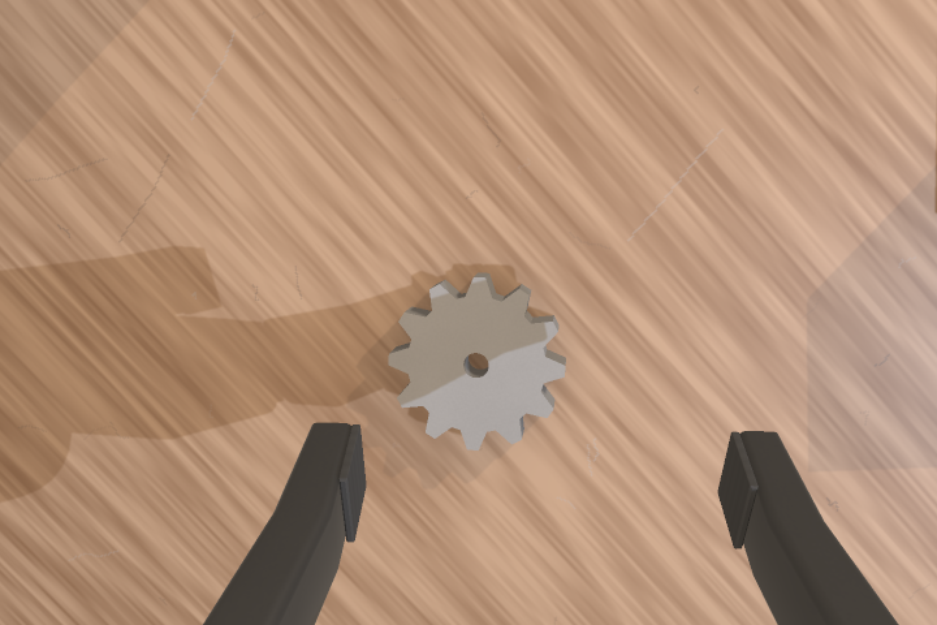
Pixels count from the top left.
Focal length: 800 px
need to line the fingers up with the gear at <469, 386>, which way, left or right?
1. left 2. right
1
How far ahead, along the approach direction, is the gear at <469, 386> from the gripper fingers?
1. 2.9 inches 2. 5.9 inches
1
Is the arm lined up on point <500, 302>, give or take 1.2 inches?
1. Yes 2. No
1
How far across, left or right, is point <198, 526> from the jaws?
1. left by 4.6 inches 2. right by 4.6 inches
1
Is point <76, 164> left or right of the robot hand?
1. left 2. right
1
